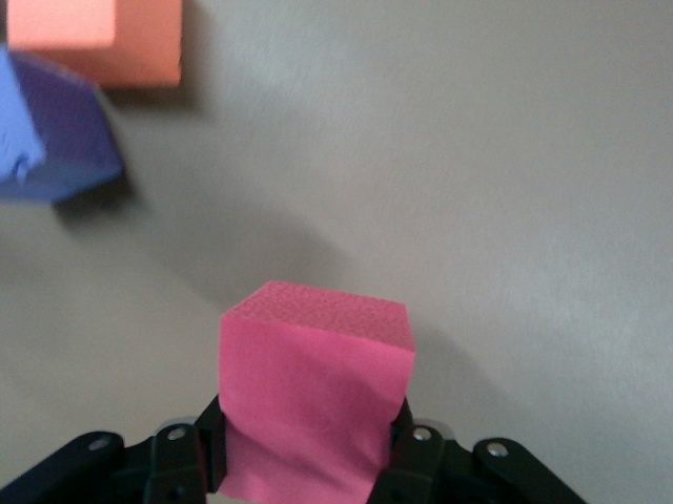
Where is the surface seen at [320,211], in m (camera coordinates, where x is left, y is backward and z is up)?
(0.012, -0.249, 0.027)

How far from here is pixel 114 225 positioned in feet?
0.882

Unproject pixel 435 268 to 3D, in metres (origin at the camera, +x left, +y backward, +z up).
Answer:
(-0.057, -0.244, -0.007)

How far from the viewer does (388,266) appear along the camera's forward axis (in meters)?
0.247

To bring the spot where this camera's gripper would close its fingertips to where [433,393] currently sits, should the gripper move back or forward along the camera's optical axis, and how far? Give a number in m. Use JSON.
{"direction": "forward", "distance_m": 0.088}

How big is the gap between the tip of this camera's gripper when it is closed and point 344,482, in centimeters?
4.3

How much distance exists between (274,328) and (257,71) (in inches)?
7.26

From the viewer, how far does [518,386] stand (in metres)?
0.245

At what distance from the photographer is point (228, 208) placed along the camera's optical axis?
0.257 m

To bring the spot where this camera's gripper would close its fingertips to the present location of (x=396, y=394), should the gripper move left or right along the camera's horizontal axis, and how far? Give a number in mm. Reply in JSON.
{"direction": "right", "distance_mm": 27}

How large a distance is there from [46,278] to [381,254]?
9.10 inches

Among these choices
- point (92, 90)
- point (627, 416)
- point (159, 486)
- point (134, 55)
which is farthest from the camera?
point (92, 90)

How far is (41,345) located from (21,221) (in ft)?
0.291

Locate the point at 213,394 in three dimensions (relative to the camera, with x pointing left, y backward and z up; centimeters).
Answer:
(8.4, -27.2, -9.2)

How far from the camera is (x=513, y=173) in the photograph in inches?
9.13

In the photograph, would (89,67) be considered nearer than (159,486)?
No

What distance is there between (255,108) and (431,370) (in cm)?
19.3

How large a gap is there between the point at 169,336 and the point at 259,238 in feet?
0.302

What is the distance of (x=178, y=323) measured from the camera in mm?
270

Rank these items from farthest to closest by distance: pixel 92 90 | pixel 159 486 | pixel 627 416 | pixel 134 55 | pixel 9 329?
pixel 9 329 → pixel 92 90 → pixel 627 416 → pixel 134 55 → pixel 159 486

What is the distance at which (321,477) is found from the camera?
124 millimetres

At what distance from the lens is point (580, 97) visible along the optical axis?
22.3 cm

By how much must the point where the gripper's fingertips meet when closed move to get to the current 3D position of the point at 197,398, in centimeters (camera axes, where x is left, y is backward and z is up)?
(8.6, -11.0, -3.4)

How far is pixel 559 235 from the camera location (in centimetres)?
23.2

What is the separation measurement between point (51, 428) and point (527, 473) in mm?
329

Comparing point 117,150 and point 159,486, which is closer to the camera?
point 159,486
